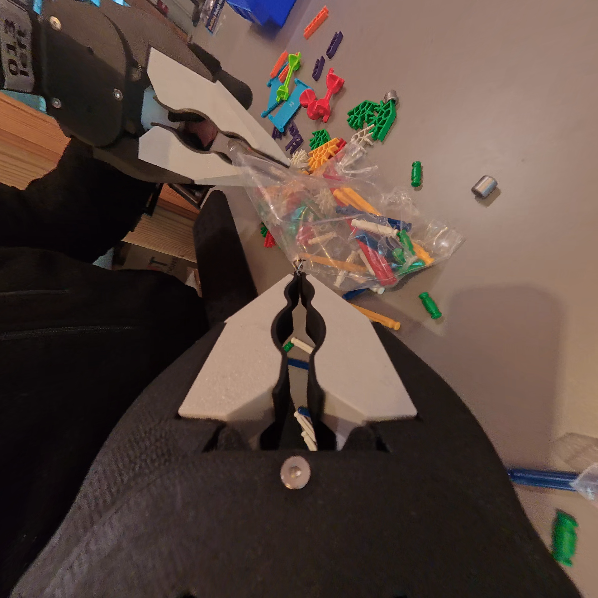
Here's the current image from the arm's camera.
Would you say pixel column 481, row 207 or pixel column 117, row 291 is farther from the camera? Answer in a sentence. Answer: Seen from the camera, of pixel column 481, row 207 and pixel column 117, row 291 the further one is pixel column 117, row 291.
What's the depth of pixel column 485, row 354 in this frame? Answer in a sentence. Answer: Along the camera's viewing axis, pixel column 485, row 354 is 137 millimetres out.
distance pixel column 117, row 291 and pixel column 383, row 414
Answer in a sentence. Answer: distance from pixel column 117, row 291 to pixel column 383, row 414 is roughly 317 millimetres
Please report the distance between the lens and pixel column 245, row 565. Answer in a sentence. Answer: The distance from the camera to pixel column 245, row 565 comes out to 39 millimetres.
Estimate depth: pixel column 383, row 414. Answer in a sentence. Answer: Pixel column 383, row 414 lies at roughly 64 millimetres from the camera.
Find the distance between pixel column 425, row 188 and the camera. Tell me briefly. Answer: Pixel column 425, row 188 is at a depth of 181 millimetres.
